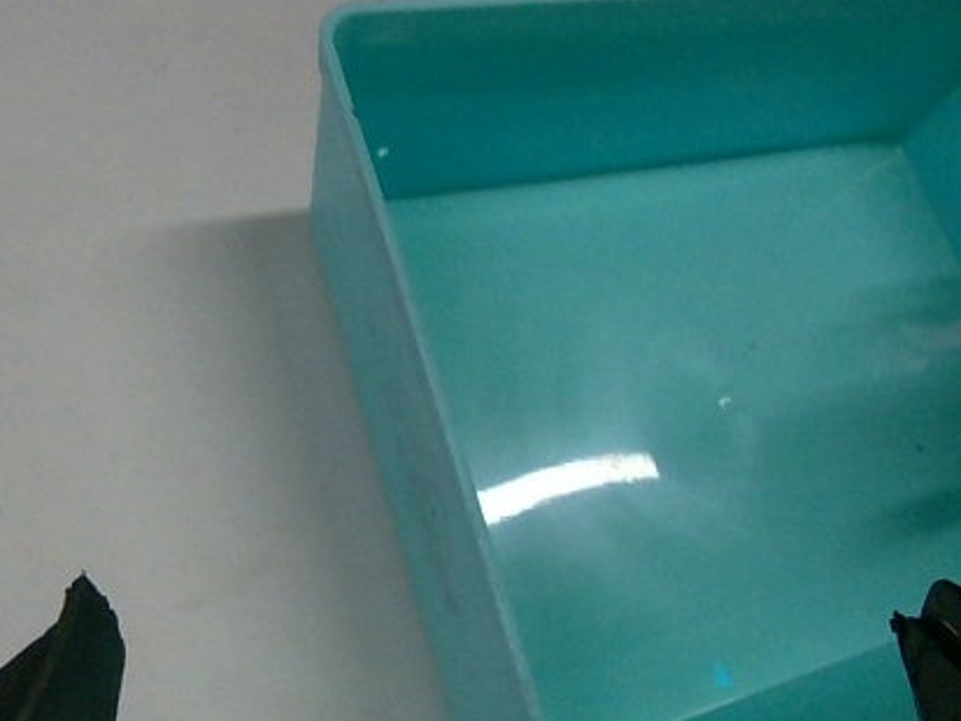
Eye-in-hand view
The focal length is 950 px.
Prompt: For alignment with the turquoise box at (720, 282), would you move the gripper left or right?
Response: right

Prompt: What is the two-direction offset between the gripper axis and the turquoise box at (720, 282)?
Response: 4.5 inches right and 3.3 inches down

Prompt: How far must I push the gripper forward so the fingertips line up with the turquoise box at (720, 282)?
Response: 11.8 inches

